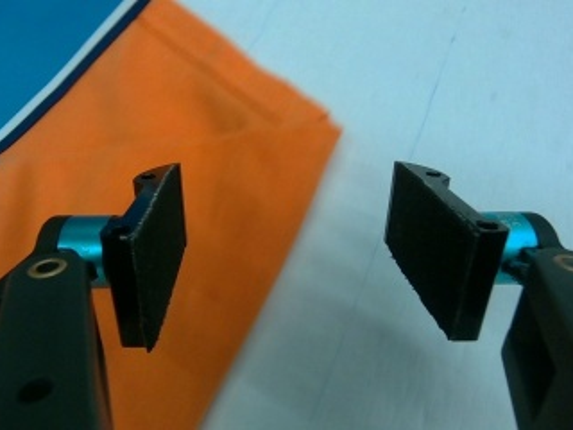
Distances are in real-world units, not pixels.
I want to know how far point (106, 253) is from point (256, 409). No need to be exact. Write numbers in words.
Seven centimetres.
Depth of point (375, 409) from the viewer? No need to be exact. Write numbers in words.
Eleven centimetres.
Estimate depth: point (179, 359). No need to be exact. Write numbers in words.
Twelve centimetres.
What's the distance from my viewpoint to point (63, 362)? No need to be exact. Write numbers in words.
Five centimetres.
Distance of point (256, 409) from the lens? No need to be exact. Write numbers in words.
Eleven centimetres.
Point (106, 253) — depth? No need to be exact. Write numbers in words.
Seven centimetres.
At what distance from the camera does point (260, 124) appear? No need to be exact. Write numbers in words.
Fourteen centimetres.
